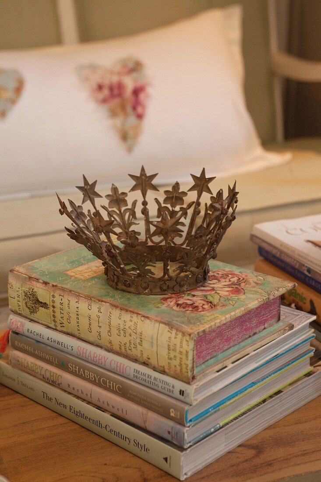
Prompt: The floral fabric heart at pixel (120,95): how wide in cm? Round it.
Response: Maybe 10 cm.

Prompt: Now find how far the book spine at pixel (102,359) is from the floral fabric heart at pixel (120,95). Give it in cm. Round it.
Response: My estimate is 78 cm.

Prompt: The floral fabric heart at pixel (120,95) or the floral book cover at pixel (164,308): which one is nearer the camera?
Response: I'd say the floral book cover.

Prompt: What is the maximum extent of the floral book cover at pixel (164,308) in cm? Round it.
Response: Best guess, 29 cm.

